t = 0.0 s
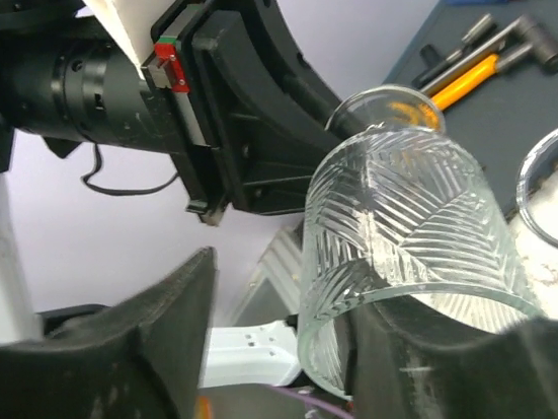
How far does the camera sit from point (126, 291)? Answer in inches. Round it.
approximately 28 inches
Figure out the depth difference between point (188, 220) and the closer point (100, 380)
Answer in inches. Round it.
approximately 25 inches
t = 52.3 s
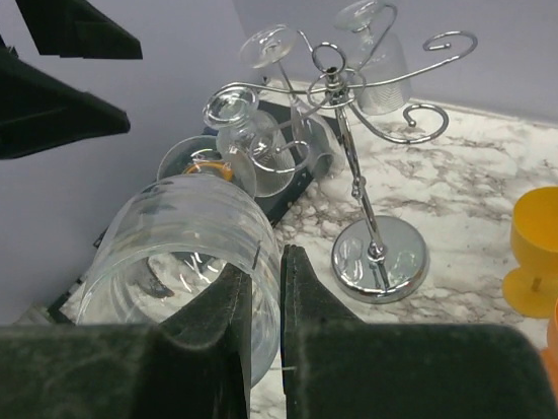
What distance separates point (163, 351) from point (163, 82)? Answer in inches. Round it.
approximately 35 inches
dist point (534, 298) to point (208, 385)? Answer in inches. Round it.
approximately 22 inches
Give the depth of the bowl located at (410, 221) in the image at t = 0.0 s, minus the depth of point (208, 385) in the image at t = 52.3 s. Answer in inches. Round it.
2 inches
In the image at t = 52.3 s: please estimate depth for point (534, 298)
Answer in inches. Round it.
approximately 20 inches
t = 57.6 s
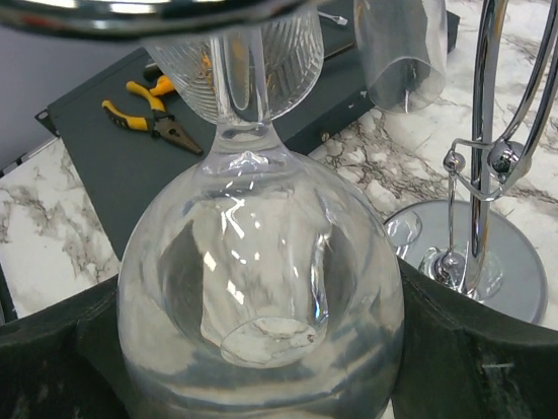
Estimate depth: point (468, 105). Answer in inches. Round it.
approximately 17 inches
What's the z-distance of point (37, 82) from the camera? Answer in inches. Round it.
approximately 22 inches
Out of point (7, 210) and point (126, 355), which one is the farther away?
point (7, 210)
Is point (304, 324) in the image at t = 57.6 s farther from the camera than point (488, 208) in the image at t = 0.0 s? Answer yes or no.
no
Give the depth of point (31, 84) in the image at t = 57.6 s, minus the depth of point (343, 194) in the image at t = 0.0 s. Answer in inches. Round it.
17 inches
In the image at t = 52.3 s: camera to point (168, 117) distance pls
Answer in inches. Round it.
approximately 35 inches
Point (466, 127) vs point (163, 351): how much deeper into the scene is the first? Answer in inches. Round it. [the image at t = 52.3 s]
approximately 27 inches
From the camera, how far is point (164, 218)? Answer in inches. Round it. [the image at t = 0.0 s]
approximately 26 inches
